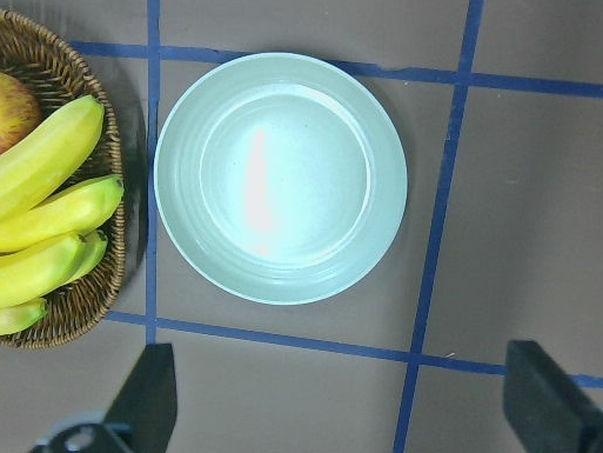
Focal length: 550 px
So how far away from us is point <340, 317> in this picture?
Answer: Somewhere near 47.5 cm.
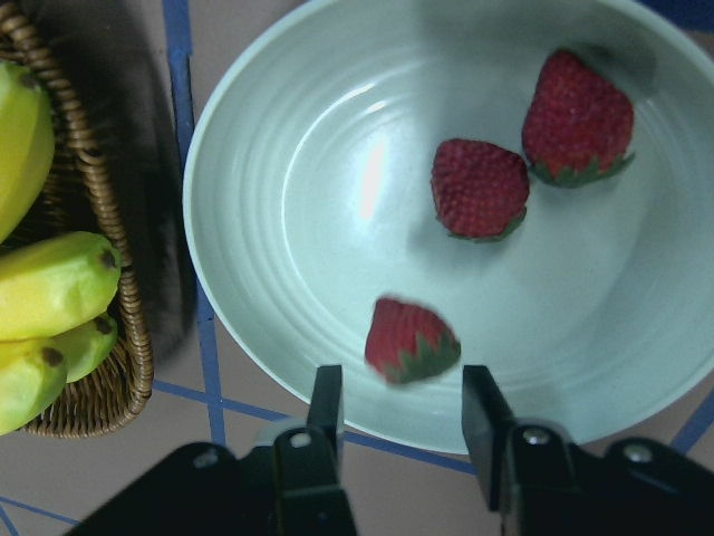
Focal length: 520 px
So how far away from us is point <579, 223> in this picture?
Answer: Somewhere near 18.2 cm.
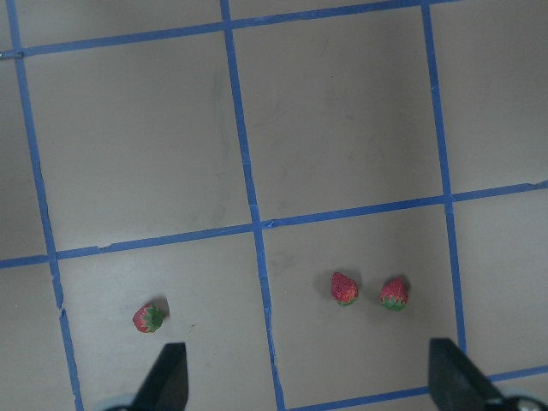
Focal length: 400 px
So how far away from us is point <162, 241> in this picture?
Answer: Somewhere near 47.5 cm.
